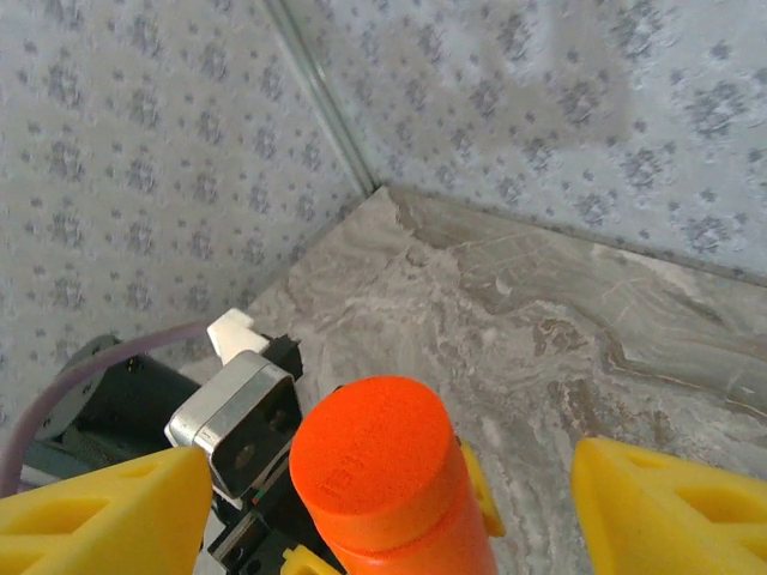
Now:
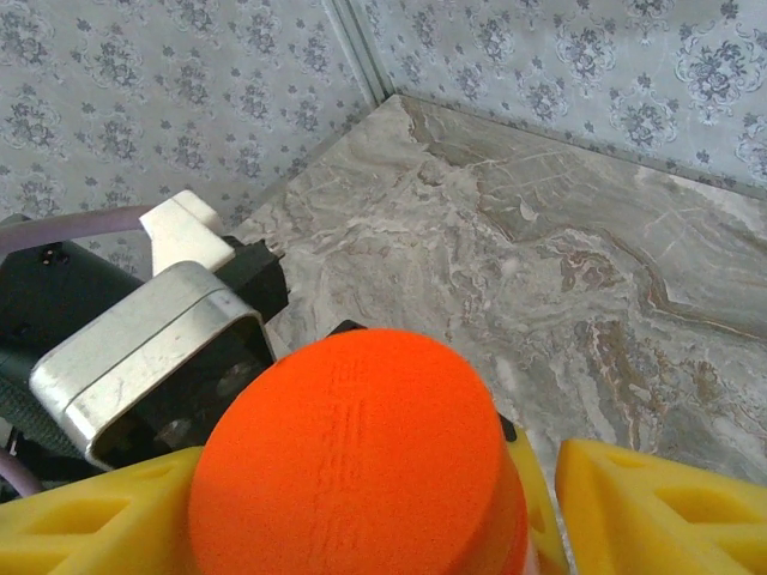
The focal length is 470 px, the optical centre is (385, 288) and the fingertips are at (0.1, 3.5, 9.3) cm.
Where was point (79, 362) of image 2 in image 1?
[198, 411]
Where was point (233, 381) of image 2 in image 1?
[277, 421]
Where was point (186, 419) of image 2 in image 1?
[252, 445]
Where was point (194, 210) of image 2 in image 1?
[240, 320]
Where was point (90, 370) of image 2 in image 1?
[205, 414]
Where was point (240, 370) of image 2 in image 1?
[280, 414]
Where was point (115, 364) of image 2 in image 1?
[219, 409]
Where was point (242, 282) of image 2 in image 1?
[278, 359]
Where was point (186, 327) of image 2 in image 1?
[254, 386]
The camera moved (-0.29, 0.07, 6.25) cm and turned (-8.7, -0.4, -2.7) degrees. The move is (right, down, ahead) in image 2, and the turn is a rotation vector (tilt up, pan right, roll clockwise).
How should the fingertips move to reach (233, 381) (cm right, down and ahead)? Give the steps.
Match in image 1: (277, 421)
Lens distortion: small
Without the rotation = (277, 421) rotated by (8.7, 0.4, 2.7) degrees = (279, 341)
Disparity in x = 279 - 233 = 46 px
Pixels from centre = 279 - 385 = -106 px
Depth = (focal length * move right - pixels from centre * move ahead) / disparity = (470 * (-0.29) - (-106) * 6.25) / 46 = (-136.3 - (-662.5)) / 46 = 526.2 / 46 = 11.4 cm
Right of the camera = (x - centre x) * depth / focal length = (233 - 385) * 11.4 / 470 = -3.7 cm
Down from the camera = (y - centre y) * depth / focal length = (381 - 288) * 11.4 / 470 = 2.3 cm
From the fingertips = (right, down, depth) - fingertips = (-3.7, 2.3, 11.4) - (0.1, 3.5, 9.3) = (-3.8, -1.2, 2.1) cm
Between the fingers? no
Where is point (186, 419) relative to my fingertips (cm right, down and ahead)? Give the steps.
Match in image 1: (252, 445)
Lens distortion: small
Without the rotation = (252, 445) rotated by (8.7, 0.4, 2.7) degrees = (255, 363)
Disparity in x = 255 - 186 = 69 px
Pixels from centre = 255 - 385 = -130 px
Depth = (focal length * move right - pixels from centre * move ahead) / disparity = (470 * (-0.29) - (-130) * 6.25) / 69 = (-136.3 - (-812.5)) / 69 = 676.2 / 69 = 9.8 cm
Right of the camera = (x - centre x) * depth / focal length = (186 - 385) * 9.8 / 470 = -4.1 cm
Down from the camera = (y - centre y) * depth / focal length = (419 - 288) * 9.8 / 470 = 2.7 cm
From the fingertips = (right, down, depth) - fingertips = (-4.1, 2.7, 9.8) - (0.1, 3.5, 9.3) = (-4.2, -0.8, 0.5) cm
Between the fingers? maybe
